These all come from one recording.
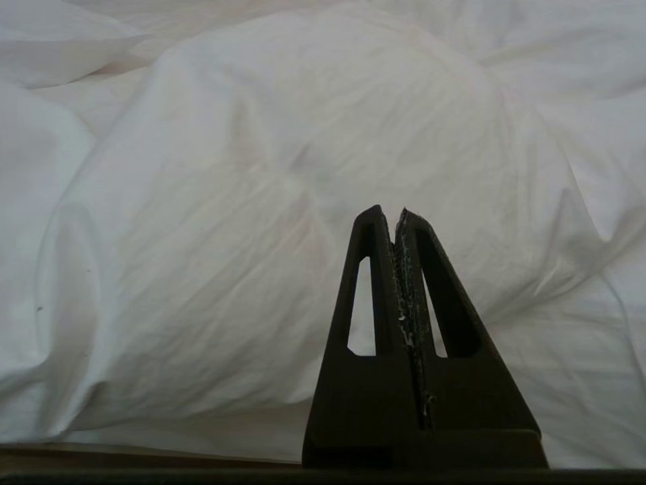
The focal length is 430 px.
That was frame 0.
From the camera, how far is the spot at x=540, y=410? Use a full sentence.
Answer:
Along the camera's viewing axis, the spot at x=540, y=410 is 35.4 cm out.
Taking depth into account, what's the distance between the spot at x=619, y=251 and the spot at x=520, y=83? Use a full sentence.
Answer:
In the real scene, the spot at x=619, y=251 and the spot at x=520, y=83 are separated by 16.6 cm, point to point.
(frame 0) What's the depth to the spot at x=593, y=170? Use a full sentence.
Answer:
The spot at x=593, y=170 sits 28.4 cm from the camera.
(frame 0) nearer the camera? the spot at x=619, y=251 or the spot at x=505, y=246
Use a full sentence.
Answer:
The spot at x=619, y=251 and the spot at x=505, y=246 differ in depth, and the closer of them is the spot at x=505, y=246.
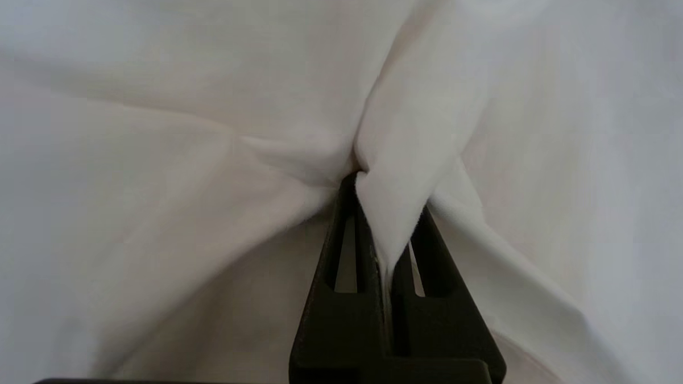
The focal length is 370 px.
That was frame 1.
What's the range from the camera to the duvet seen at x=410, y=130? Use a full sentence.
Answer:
In camera coordinates, the duvet seen at x=410, y=130 has a depth of 14.0 cm.
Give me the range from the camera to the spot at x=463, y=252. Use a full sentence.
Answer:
In camera coordinates, the spot at x=463, y=252 has a depth of 13.5 cm.
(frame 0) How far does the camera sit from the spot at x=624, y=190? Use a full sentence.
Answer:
The range from the camera to the spot at x=624, y=190 is 27.9 cm.
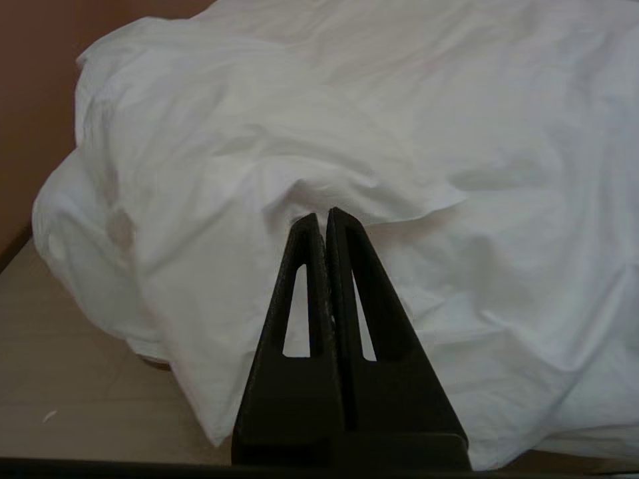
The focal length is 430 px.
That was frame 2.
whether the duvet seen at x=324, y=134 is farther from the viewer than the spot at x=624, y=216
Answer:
no
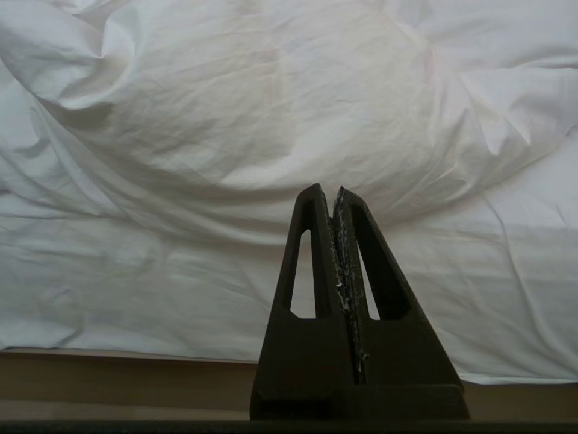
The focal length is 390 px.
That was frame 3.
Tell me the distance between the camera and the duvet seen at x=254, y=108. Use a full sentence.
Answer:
The z-distance from the camera to the duvet seen at x=254, y=108 is 28.8 cm.
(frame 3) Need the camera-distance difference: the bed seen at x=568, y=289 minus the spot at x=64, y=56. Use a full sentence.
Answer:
Relative to the camera, the bed seen at x=568, y=289 is deeper than the spot at x=64, y=56 by 15.2 cm.
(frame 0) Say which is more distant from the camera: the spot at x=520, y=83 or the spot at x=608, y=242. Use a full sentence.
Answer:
As for the spot at x=520, y=83 and the spot at x=608, y=242, the farther away is the spot at x=520, y=83.
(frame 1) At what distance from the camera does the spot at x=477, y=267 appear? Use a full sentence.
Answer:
The z-distance from the camera to the spot at x=477, y=267 is 13.5 cm.
